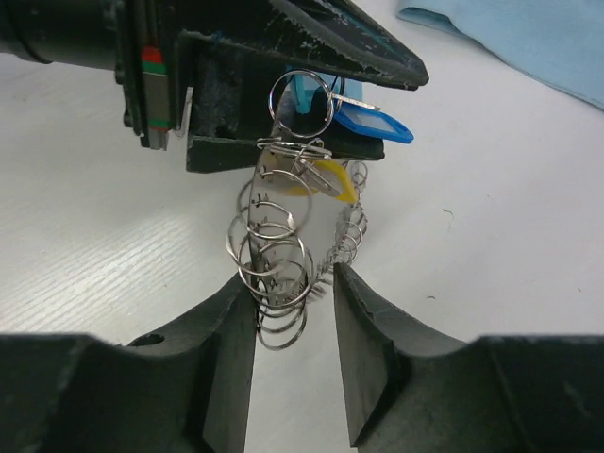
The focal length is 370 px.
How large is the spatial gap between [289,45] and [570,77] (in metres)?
0.349

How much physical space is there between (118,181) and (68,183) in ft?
0.097

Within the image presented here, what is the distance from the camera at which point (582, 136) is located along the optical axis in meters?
0.330

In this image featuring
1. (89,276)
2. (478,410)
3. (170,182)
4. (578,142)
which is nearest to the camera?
(478,410)

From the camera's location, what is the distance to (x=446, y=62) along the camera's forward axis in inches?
12.52

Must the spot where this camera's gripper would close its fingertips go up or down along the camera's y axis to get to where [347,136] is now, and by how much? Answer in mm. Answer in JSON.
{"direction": "up", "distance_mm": 53}

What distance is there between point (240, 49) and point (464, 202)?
9.25 inches

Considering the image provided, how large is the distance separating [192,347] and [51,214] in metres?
0.210

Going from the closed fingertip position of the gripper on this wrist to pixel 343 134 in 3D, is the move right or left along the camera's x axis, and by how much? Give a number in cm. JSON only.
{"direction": "right", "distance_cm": 1.9}

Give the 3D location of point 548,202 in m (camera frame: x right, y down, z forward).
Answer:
(0.206, -0.021, 0.305)

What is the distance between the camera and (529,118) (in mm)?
322

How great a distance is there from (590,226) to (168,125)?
0.342 metres

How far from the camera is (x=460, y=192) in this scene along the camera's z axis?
0.289 metres

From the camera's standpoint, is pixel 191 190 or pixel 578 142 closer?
pixel 191 190

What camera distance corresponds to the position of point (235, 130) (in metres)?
0.136

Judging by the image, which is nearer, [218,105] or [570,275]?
[218,105]

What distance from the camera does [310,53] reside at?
0.351ft

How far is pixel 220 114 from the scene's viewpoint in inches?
5.38

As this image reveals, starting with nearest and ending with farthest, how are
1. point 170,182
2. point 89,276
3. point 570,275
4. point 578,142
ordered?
point 89,276, point 170,182, point 570,275, point 578,142

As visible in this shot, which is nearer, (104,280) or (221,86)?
(221,86)

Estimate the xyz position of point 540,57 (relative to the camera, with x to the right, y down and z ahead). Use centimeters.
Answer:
(21.4, -15.4, 32.8)

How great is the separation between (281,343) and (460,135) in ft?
0.715

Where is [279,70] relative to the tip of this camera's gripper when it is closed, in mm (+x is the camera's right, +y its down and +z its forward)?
(-7, -81, 1)

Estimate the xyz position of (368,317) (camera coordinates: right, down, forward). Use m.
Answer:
(0.016, 0.022, 0.089)

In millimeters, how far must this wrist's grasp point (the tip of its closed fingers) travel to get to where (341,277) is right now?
29

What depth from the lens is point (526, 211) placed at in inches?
11.70

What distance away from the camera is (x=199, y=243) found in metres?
0.239
